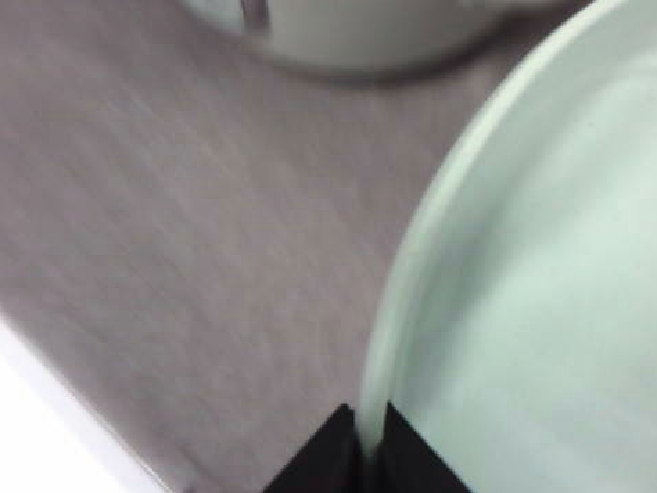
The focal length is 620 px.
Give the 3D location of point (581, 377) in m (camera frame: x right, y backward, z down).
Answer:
(0.065, -0.158, 0.034)

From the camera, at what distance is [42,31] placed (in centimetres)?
41.4

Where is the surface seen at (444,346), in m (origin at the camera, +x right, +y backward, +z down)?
(0.026, -0.140, 0.023)

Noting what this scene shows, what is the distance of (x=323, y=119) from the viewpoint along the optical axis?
0.403 m

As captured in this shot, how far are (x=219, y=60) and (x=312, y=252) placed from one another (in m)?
0.139

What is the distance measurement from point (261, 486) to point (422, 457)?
0.911 feet

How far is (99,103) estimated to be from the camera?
0.403m

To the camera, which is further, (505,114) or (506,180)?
(506,180)

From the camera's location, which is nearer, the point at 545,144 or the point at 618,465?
the point at 545,144

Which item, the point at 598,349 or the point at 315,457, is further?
the point at 598,349

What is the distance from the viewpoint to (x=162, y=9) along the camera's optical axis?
41.9 centimetres

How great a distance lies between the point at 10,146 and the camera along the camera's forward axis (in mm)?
395

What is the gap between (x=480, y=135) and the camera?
0.362 ft

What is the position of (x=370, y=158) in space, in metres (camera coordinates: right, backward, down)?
(0.027, -0.398, -0.056)

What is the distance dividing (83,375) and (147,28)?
0.220 metres

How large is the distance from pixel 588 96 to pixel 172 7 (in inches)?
13.60

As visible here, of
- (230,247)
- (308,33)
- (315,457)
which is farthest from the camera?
(230,247)

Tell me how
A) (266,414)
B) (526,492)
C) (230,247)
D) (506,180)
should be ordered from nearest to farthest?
(506,180)
(526,492)
(266,414)
(230,247)

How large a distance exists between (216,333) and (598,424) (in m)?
0.250

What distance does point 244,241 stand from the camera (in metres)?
0.383

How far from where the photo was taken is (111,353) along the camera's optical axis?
0.368 metres

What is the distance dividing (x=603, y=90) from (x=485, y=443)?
0.285 ft

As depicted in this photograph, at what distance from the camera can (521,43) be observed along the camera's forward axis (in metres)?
0.421
